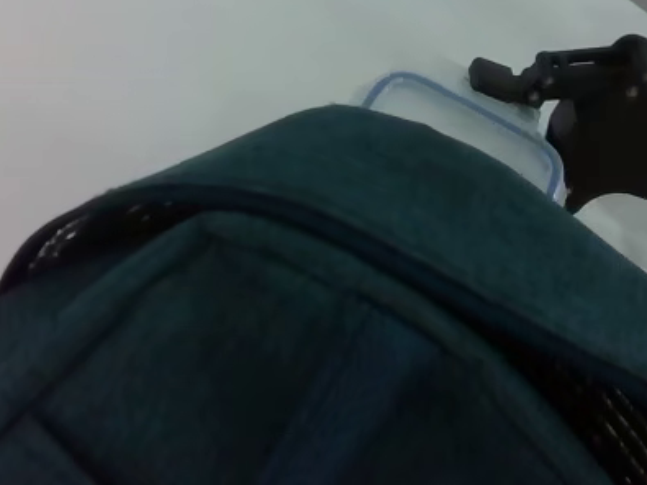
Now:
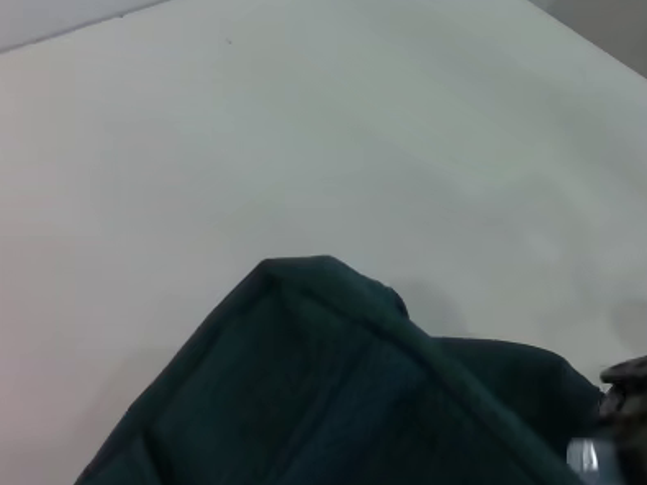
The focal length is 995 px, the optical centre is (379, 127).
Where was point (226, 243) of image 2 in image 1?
[180, 107]
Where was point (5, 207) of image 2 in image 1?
out of view
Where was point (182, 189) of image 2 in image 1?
[136, 52]
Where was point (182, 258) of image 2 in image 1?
[134, 117]
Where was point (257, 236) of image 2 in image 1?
[211, 103]
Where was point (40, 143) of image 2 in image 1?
out of view
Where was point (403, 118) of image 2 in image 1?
[363, 2]
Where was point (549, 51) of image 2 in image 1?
out of view
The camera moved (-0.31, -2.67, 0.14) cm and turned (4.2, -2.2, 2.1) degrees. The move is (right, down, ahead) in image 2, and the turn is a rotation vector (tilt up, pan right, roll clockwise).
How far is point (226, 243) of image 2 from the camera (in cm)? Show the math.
Same point in image 1: (180, 107)
Lens distortion: small
With the camera's turn undone = (180, 107) rotated by (-4.2, 2.2, -2.1) degrees = (220, 186)
Shift in y = 186 - 243 = -57 px
Pixels from centre = 186 - 127 = 59 px
Depth = (focal length × move down - pixels from centre × move ahead) / shift = (995 × (-2.67) - 59 × 0.14) / (-57) = (-2656.65 - 8.26) / (-57) = -2664.91 / (-57) = 46.8 cm
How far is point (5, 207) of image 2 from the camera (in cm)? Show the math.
Same point in image 1: out of view, so can't triangulate
Depth ≈ 43.5 cm
